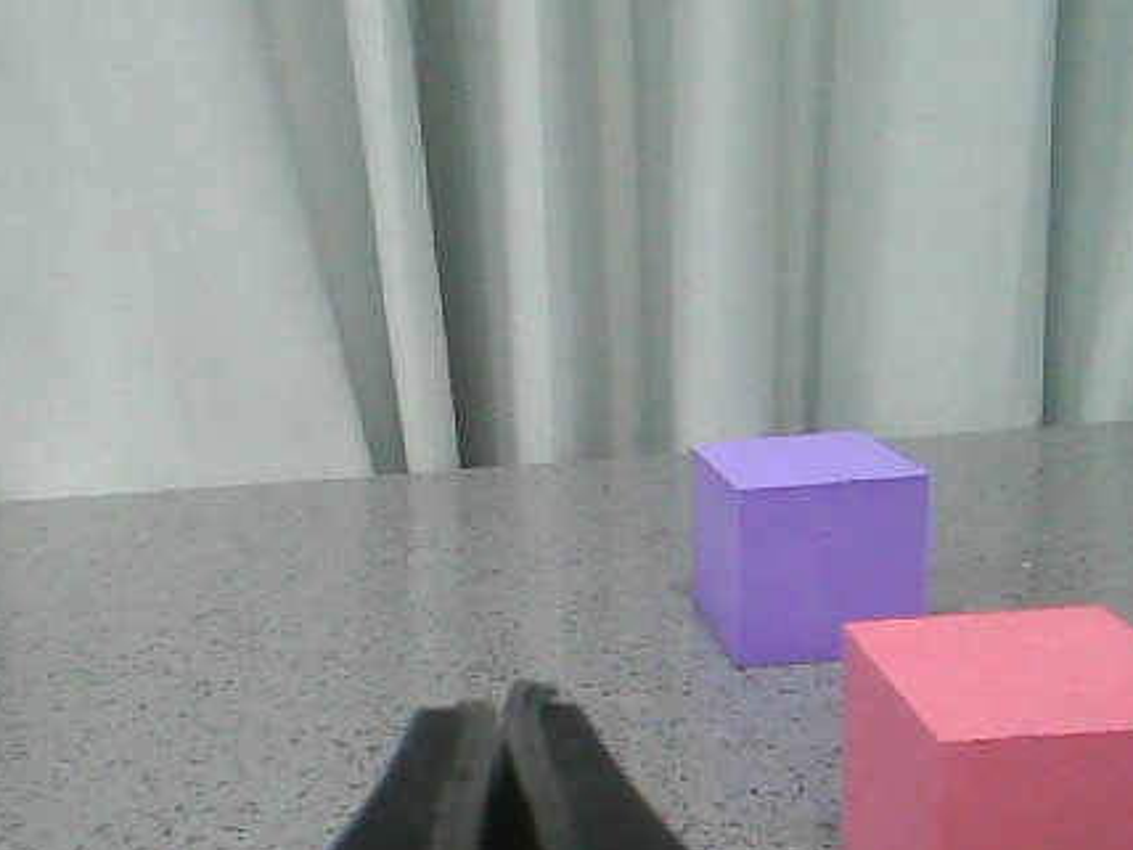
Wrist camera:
what is distance between the pink-red cube at (x=1049, y=793) and the purple cube at (x=814, y=520)
1) 4 in 2) 7 in
Answer:
2
Would a ruler show the purple cube at (x=814, y=520) as wider than 1 in?
1) No 2) Yes
Answer:
2
Which is nearer to us in this shot, the purple cube at (x=814, y=520) or the pink-red cube at (x=1049, y=793)?
1) the purple cube 2) the pink-red cube
Answer:
2
